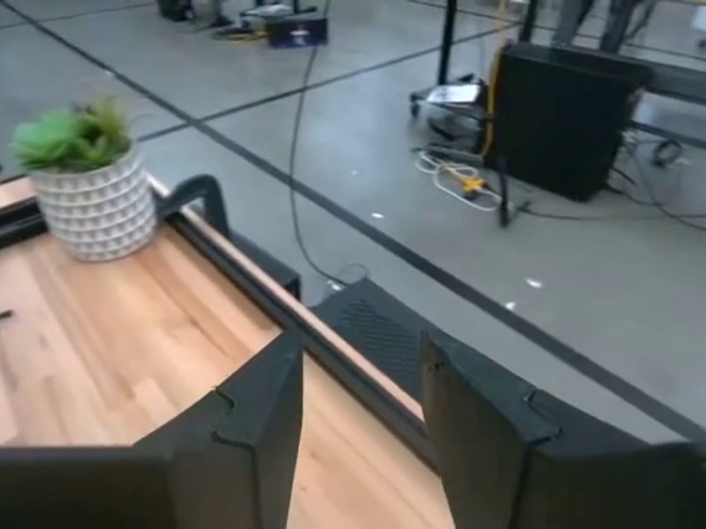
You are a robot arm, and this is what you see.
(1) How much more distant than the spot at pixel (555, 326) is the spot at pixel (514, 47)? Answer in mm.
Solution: 491mm
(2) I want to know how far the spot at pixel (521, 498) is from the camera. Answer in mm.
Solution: 65mm
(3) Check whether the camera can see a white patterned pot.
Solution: Yes
